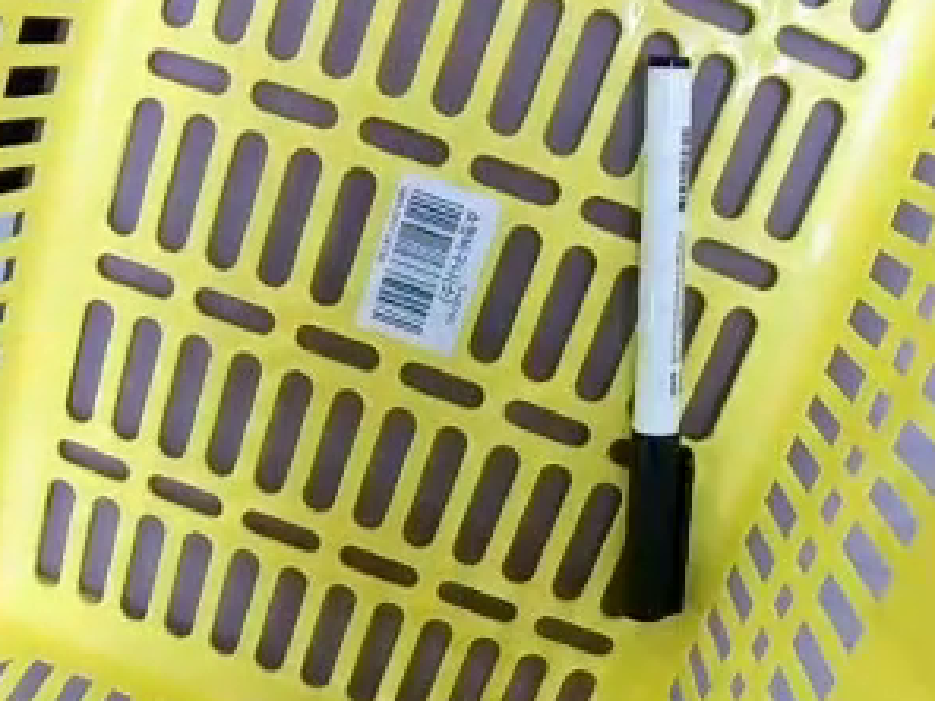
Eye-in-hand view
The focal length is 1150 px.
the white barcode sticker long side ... 3.8 cm
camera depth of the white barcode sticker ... 26.8 cm
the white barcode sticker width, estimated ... 2.4 cm
